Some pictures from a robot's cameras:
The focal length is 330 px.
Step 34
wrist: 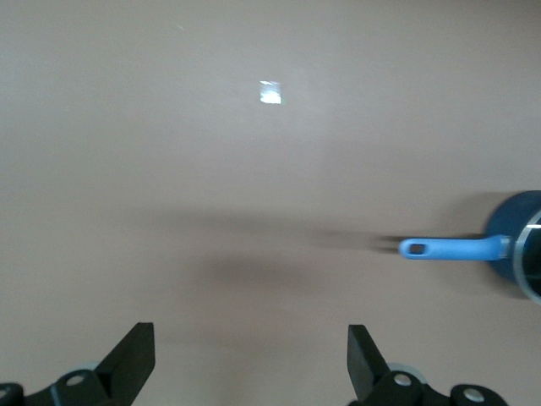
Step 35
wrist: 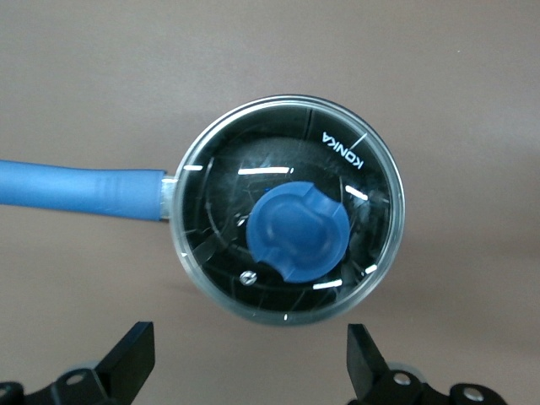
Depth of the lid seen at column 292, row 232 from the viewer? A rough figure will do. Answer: 19 centimeters
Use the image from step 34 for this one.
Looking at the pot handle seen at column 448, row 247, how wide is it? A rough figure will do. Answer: 3 centimeters
